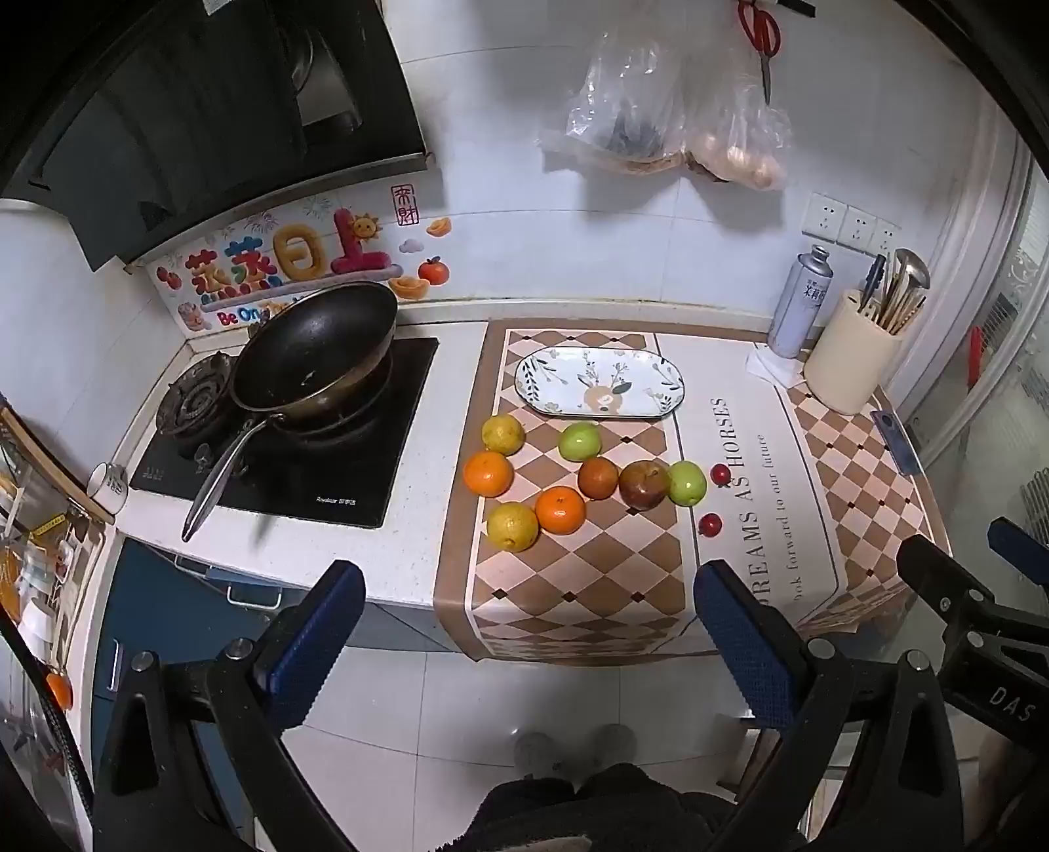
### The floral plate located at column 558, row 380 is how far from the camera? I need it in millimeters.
660 mm

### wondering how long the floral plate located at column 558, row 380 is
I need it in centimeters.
27.8 cm

